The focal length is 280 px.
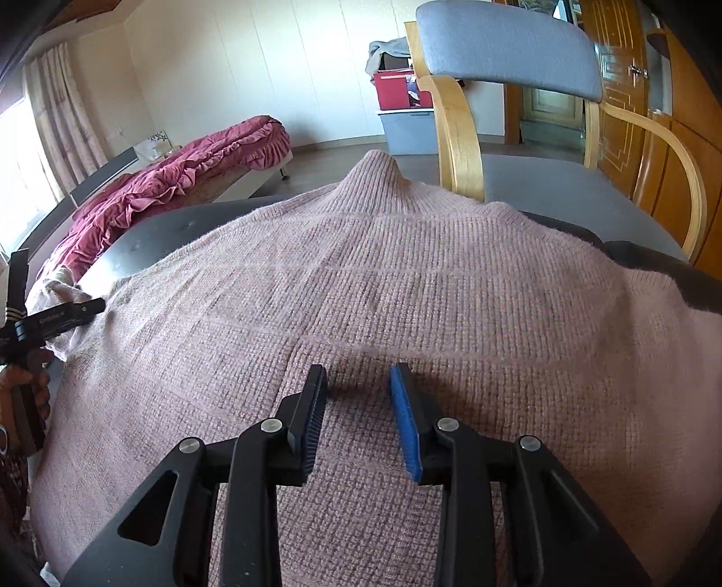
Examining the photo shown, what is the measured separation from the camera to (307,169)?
1898mm

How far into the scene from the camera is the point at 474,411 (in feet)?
0.353

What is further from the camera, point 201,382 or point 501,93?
point 501,93

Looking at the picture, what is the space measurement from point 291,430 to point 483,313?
0.115m

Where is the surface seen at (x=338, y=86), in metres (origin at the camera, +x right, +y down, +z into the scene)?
(-0.138, -1.751, 1.774)

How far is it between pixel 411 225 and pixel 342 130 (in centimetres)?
235.5

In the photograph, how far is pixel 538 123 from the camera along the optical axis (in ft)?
6.099

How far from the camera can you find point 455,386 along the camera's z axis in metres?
0.119

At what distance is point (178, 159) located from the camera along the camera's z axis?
115.6 centimetres

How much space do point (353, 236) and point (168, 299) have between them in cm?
18.3

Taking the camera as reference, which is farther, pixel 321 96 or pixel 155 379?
pixel 321 96

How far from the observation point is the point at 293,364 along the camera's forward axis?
0.480 feet

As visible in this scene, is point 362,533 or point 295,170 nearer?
point 362,533

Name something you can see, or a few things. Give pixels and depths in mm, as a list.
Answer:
- crimson cover [181, 176]: 958 mm
- pink ribbed knit sweater [384, 294]: 166 mm
- dark table [149, 239]: 375 mm

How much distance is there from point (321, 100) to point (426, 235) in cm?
238.9

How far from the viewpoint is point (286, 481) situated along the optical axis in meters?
0.065

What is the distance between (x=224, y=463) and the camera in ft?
0.215

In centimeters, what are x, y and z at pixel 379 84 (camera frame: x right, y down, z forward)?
(15.4, -140.1, 139.9)
